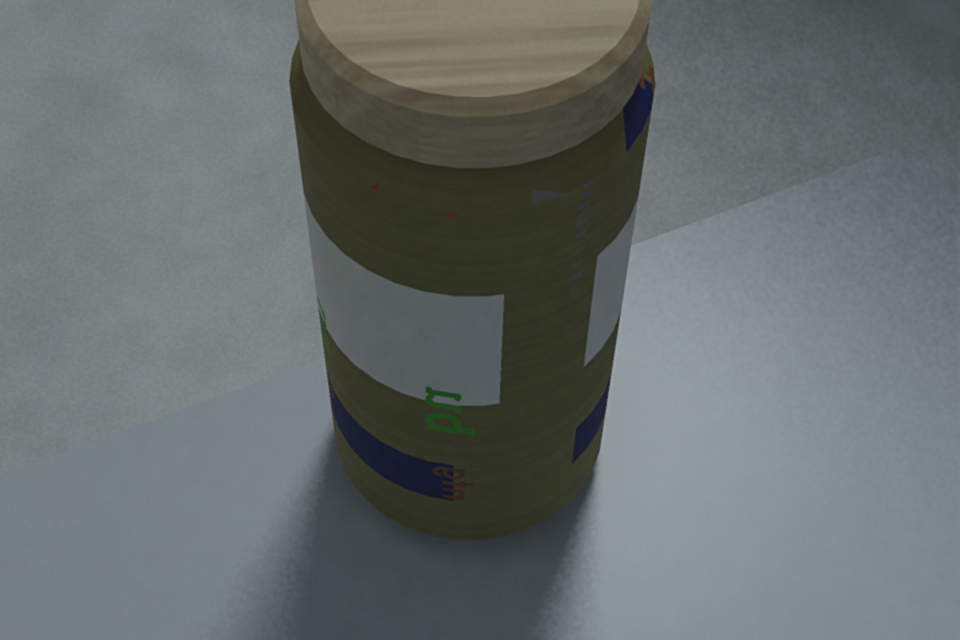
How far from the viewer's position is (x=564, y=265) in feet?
0.792

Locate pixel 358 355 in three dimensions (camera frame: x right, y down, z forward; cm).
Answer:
(-2.2, 0.7, 26.9)

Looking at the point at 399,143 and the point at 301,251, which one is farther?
the point at 301,251

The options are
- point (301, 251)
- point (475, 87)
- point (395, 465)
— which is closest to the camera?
point (475, 87)

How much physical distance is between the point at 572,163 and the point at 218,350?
0.147 meters

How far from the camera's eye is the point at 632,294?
0.358 meters

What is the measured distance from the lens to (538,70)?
0.700 feet

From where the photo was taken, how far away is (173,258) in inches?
14.31

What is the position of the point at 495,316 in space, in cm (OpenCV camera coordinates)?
(0.3, -0.1, 24.6)

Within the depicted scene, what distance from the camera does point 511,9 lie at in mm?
221

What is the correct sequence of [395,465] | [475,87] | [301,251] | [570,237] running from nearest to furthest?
[475,87] < [570,237] < [395,465] < [301,251]

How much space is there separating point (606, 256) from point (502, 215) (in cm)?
3.1

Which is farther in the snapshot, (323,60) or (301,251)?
(301,251)

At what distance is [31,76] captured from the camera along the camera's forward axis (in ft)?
1.314

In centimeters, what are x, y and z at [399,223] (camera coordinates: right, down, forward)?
(-1.3, -1.5, 23.0)

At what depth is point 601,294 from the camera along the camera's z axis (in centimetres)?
25.9

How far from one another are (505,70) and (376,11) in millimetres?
23

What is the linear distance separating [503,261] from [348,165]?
0.096ft

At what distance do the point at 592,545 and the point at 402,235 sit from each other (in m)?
0.112

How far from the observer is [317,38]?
21.8 cm

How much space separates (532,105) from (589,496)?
0.134 m

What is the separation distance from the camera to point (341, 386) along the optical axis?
0.287 m

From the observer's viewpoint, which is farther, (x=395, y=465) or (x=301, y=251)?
(x=301, y=251)
